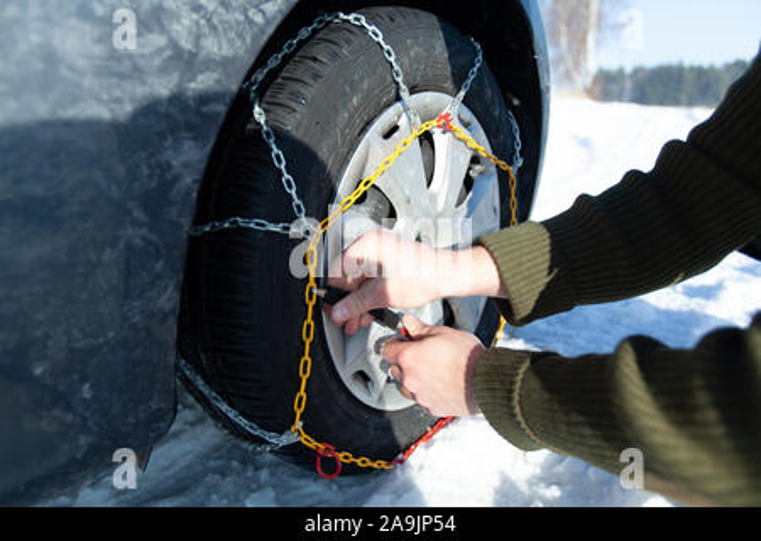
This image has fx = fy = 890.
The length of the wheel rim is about 17.5 inches.
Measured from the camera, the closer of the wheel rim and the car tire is the car tire.
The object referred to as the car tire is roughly 20.9 inches long.
